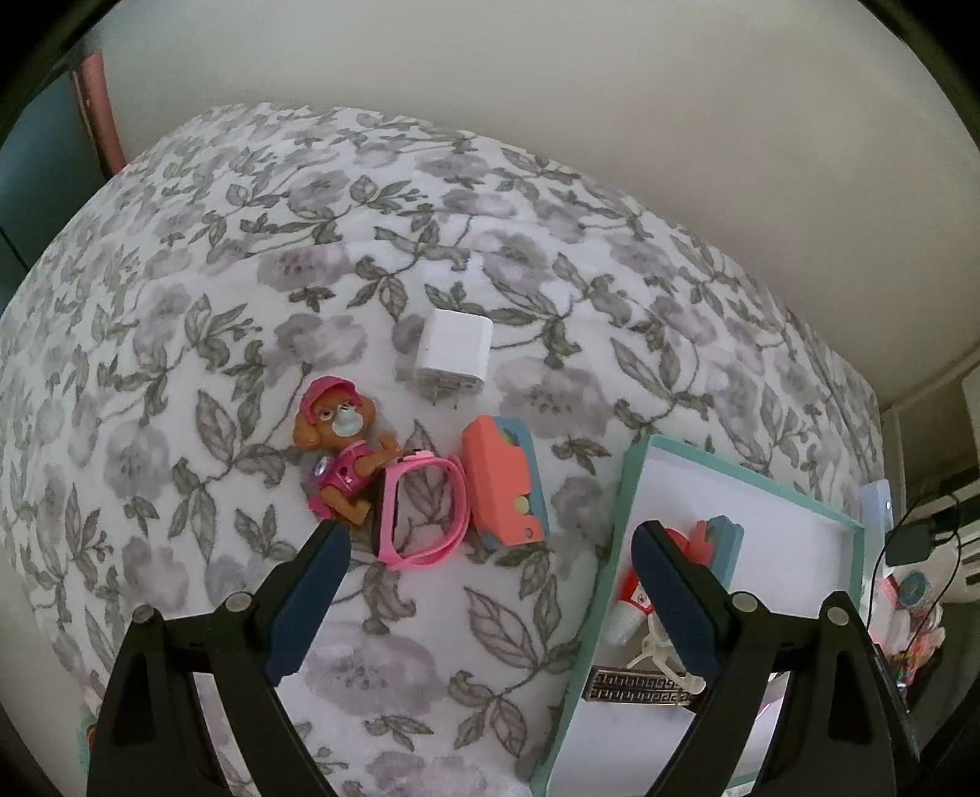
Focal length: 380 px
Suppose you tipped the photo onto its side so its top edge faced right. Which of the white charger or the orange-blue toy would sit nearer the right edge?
the white charger

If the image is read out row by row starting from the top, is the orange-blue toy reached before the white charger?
no

